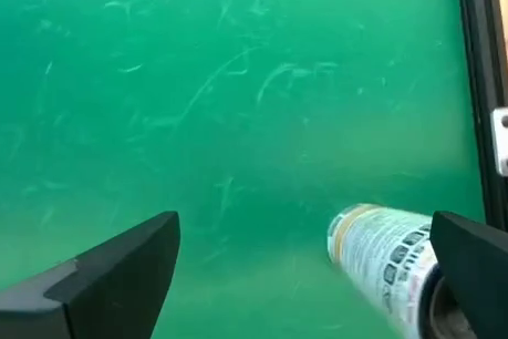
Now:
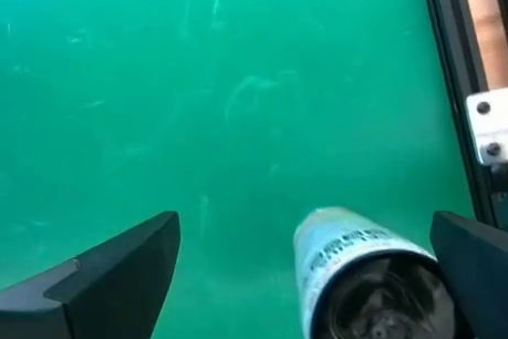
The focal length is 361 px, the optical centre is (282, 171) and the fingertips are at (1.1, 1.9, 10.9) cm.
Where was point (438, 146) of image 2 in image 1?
[459, 154]
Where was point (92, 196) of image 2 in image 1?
[113, 164]
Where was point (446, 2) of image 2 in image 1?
[482, 19]
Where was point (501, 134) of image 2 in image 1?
out of view
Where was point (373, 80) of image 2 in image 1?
[404, 83]
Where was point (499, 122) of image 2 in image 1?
out of view
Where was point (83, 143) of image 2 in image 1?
[108, 108]
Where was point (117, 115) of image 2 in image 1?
[147, 85]
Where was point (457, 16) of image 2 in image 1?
[491, 32]
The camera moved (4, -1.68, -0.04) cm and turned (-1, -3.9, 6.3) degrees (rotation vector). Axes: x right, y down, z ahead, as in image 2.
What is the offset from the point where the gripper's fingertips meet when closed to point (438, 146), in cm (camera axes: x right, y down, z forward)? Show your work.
Match in image 1: (459, 154)
Lens distortion: small
Without the rotation = (459, 154) rotated by (1, 3.9, -6.3) degrees = (487, 125)
Parallax in x = 487 - 438 = 49 px
Pixels from centre = 487 - 282 = 205 px
Depth = (focal length * move right - pixels from centre * move ahead) / parallax = (361 * 4 - 205 * (-0.04)) / 49 = (1444 - (-8.2)) / 49 = 1452.2 / 49 = 29.6 cm
Right of the camera = (x - centre x) * depth / focal length = (438 - 282) * 29.6 / 361 = 12.8 cm
Down from the camera = (y - centre y) * depth / focal length = (146 - 171) * 29.6 / 361 = -2.0 cm
From the fingertips = (right, down, depth) - fingertips = (12.8, -2.0, 29.6) - (1.1, 1.9, 10.9) = (11.7, -3.9, 18.7) cm
Would the fingertips close on that exact spot? no
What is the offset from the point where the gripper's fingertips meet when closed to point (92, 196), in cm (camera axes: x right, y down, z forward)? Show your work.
Match in image 1: (113, 164)
Lens distortion: small
Without the rotation = (113, 164) rotated by (1, 3.9, -6.3) degrees = (142, 175)
Parallax in x = 142 - 92 = 50 px
Pixels from centre = 142 - 282 = -140 px
Depth = (focal length * move right - pixels from centre * move ahead) / parallax = (361 * 4 - (-140) * (-0.04)) / 50 = (1444 - 5.6) / 50 = 1438.4 / 50 = 28.8 cm
Right of the camera = (x - centre x) * depth / focal length = (92 - 282) * 28.8 / 361 = -15.2 cm
Down from the camera = (y - centre y) * depth / focal length = (196 - 171) * 28.8 / 361 = 2.0 cm
From the fingertips = (right, down, depth) - fingertips = (-15.2, 2.0, 28.8) - (1.1, 1.9, 10.9) = (-16.3, 0.1, 17.9) cm
Would the fingertips close on that exact spot? no
